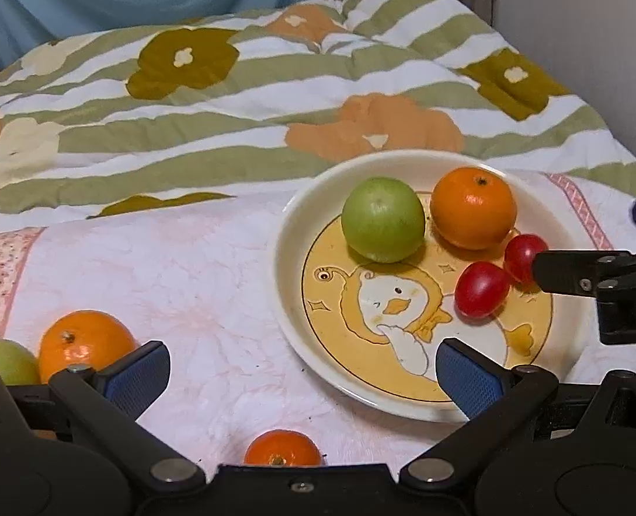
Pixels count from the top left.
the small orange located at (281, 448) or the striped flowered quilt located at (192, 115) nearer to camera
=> small orange
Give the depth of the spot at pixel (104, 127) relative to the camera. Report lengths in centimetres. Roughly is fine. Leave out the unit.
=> 71
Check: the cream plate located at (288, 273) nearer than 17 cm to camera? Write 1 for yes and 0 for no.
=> 0
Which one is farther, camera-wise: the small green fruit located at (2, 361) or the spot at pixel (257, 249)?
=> spot at pixel (257, 249)
